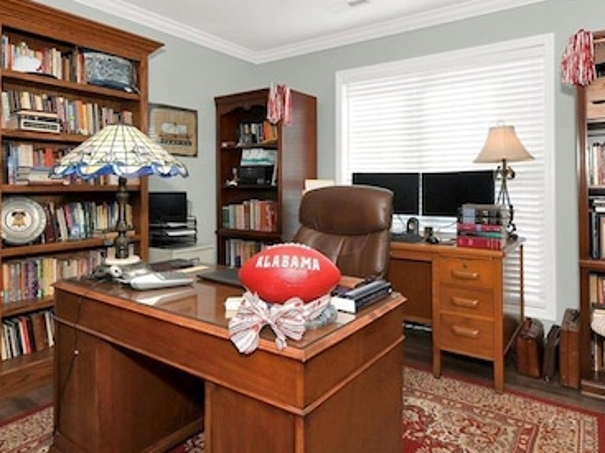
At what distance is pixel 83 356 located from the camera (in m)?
1.67

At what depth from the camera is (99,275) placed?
1.76 meters

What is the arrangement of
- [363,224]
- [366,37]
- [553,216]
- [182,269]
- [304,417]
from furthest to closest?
1. [366,37]
2. [553,216]
3. [363,224]
4. [182,269]
5. [304,417]

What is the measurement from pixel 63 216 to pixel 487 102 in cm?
309

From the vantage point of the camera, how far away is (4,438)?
215cm

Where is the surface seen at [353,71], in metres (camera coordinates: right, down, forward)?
(0.47, -1.40, 3.81)

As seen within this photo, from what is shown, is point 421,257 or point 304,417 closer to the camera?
point 304,417

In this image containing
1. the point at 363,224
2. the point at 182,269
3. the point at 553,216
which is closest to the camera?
the point at 182,269

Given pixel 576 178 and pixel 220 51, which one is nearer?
pixel 576 178

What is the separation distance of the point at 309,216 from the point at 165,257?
1327mm

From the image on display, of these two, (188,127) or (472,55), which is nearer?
(472,55)

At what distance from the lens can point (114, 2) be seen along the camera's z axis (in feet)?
10.5

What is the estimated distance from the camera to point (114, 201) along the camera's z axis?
3.18m

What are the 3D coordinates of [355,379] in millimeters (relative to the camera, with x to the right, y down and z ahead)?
(155, 438, 1283)

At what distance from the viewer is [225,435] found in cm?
127

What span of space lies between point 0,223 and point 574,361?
11.0 ft

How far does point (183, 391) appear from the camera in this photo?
1993 millimetres

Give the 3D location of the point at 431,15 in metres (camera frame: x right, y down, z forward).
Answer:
(1.03, -1.68, 3.32)

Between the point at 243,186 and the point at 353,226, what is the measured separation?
186 cm

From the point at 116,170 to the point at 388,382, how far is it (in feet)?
3.91

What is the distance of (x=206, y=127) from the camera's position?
4.00 meters

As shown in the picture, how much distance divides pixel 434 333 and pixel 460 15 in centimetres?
237

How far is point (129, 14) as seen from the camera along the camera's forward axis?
331cm
